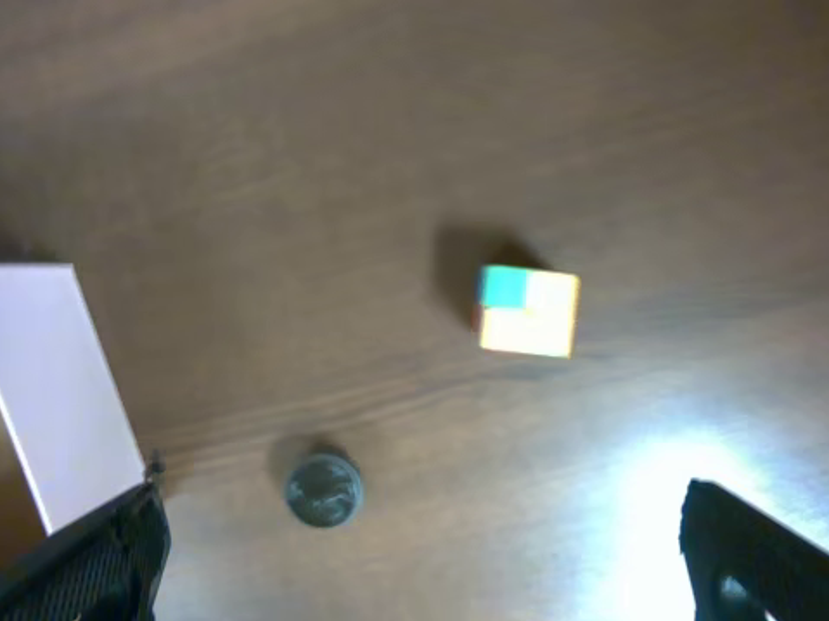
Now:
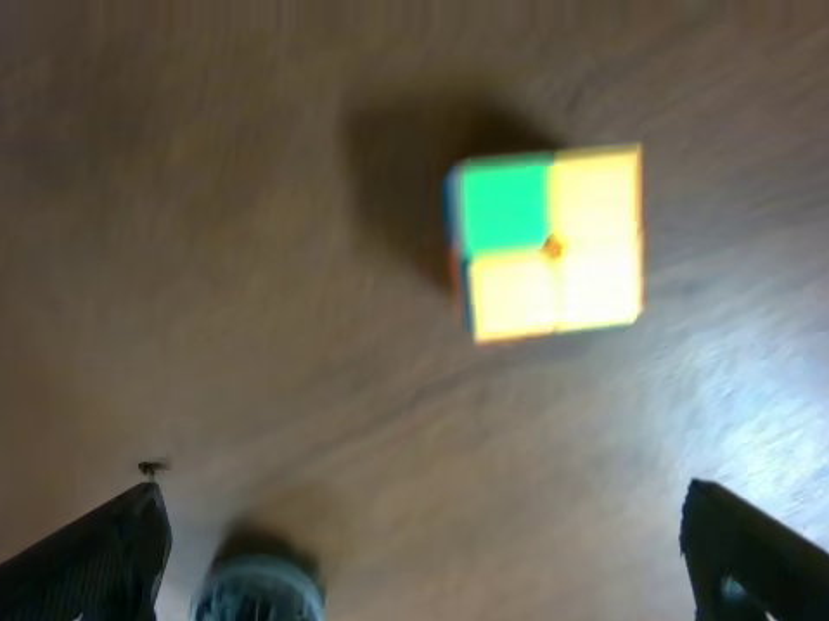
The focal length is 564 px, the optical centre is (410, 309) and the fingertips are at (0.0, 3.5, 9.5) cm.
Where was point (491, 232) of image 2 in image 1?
[498, 298]
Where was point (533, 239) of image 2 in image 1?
[519, 306]
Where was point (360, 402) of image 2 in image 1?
[408, 380]
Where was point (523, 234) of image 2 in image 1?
[514, 302]
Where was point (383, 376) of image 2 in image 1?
[424, 367]
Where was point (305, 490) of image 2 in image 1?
[363, 426]
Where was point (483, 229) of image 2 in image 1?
[495, 295]
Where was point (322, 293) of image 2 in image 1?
[403, 314]
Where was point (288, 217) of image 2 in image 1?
[395, 272]
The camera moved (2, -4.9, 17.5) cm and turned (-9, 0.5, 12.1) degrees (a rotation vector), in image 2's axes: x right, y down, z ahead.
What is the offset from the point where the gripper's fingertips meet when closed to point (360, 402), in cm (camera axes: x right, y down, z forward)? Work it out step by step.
Match in image 1: (408, 380)
Lens distortion: small
Without the rotation = (408, 380) rotated by (9, -0.5, -12.1) degrees = (409, 291)
Parallax in y = 291 - 402 = -111 px
Pixels from centre = 291 - 309 = -18 px
Depth = (focal length × move down - pixels from centre × move ahead) / parallax = (564 × (-4.9) - (-18) × 17.5) / (-111) = (-2763.6 - (-315)) / (-111) = -2448.6 / (-111) = 22.1 cm
Right of the camera = (x - centre x) × depth / focal length = (360 - 410) × 22.1 / 564 = -2.0 cm
Down from the camera = (y - centre y) × depth / focal length = (402 - 309) × 22.1 / 564 = 3.6 cm
Offset = (right, down, depth) - fingertips = (-2.0, 3.6, 22.1) - (0.0, 3.5, 9.5) = (-2.0, 0.1, 12.6) cm
Between the fingers? no
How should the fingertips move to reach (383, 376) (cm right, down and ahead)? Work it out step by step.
Match in image 1: (424, 367)
Lens distortion: small
Without the rotation = (424, 367) rotated by (9, -0.5, -12.1) degrees = (422, 275)
Parallax in y = 275 - 376 = -101 px
Pixels from centre = 275 - 309 = -34 px
Depth = (focal length × move down - pixels from centre × move ahead) / parallax = (564 × (-4.9) - (-34) × 17.5) / (-101) = (-2763.6 - (-595)) / (-101) = -2168.6 / (-101) = 21.5 cm
Right of the camera = (x - centre x) × depth / focal length = (383 - 410) × 21.5 / 564 = -1.0 cm
Down from the camera = (y - centre y) × depth / focal length = (376 - 309) × 21.5 / 564 = 2.6 cm
Offset = (right, down, depth) - fingertips = (-1.0, 2.6, 21.5) - (0.0, 3.5, 9.5) = (-1.0, -0.9, 12.0) cm
Between the fingers? no
